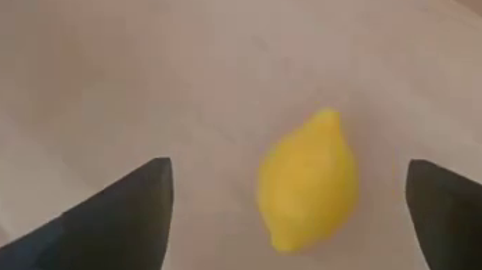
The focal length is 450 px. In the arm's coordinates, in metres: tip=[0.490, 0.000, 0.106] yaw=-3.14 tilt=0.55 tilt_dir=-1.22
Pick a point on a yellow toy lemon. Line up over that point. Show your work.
Yellow toy lemon: at (306, 195)
Going straight down, the gripper lands at: (322, 176)
Error right in the image ~ -0.007 m
Error up in the image ~ -0.008 m
Image right, in the arm's axes = (cos(yaw), sin(yaw)) = (cos(-3.14), sin(-3.14)) = (-1.000, -0.002)
Image up, in the arm's axes = (-sin(yaw), cos(yaw)) = (0.002, -1.000)
Move = error right * image right + error up * image up = -0.007 * (-1.000, -0.002) + (-0.008) * (0.002, -1.000) = (0.007, 0.008) m
Goal = tip + move = (0.490, 0.000) + (0.007, 0.008) = (0.497, 0.008) m
Length of the move = sqrt(0.007**2 + 0.008**2) = 0.011 m
Lined up before moving (within 0.02 m)? 0.011 < 0.02, so yes
